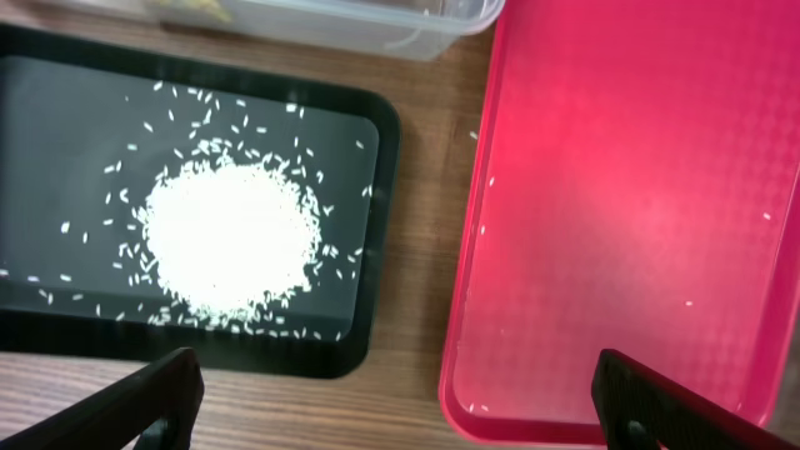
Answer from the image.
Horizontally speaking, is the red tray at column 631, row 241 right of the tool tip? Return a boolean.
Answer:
True
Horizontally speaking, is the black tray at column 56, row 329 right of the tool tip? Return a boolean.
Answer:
False
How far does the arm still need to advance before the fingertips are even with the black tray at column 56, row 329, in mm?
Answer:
140
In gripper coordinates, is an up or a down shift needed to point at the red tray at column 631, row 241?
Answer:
down
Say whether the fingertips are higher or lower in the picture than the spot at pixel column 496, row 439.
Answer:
Higher
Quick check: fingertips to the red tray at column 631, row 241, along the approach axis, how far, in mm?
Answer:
216
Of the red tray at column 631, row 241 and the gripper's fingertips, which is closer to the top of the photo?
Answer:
The red tray at column 631, row 241
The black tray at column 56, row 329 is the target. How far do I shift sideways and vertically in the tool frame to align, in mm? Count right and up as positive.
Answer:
-230, -108
